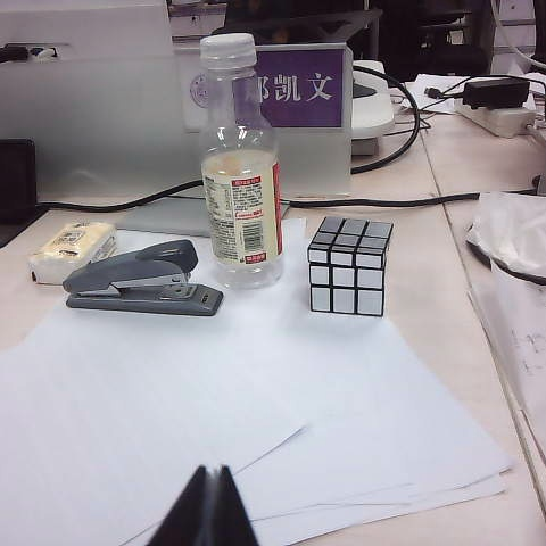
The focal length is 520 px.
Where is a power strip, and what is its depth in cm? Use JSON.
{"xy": [505, 122], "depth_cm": 75.0}
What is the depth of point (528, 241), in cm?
44.1
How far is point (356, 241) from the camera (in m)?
0.40
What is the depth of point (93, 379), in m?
0.37
